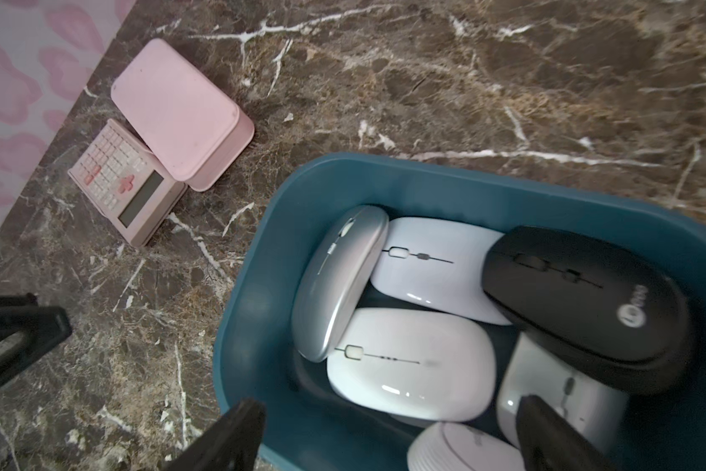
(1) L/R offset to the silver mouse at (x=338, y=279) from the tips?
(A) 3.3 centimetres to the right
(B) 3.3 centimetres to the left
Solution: (B) 3.3 centimetres to the left
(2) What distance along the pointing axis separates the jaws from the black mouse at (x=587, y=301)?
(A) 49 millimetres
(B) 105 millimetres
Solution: (A) 49 millimetres
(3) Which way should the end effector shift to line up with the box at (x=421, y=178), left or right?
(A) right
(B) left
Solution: (A) right
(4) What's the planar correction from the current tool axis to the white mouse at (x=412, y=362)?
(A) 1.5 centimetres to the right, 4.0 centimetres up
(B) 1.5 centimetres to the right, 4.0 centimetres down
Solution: (B) 1.5 centimetres to the right, 4.0 centimetres down
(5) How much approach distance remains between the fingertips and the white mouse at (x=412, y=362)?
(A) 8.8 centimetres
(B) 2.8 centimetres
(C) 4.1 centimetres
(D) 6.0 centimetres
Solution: (D) 6.0 centimetres
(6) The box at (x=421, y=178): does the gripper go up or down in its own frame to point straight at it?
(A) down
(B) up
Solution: (B) up
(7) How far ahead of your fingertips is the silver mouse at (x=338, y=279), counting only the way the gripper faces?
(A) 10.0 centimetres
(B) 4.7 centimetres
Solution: (A) 10.0 centimetres
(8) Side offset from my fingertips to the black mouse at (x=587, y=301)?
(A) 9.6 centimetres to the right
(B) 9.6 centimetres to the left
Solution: (A) 9.6 centimetres to the right
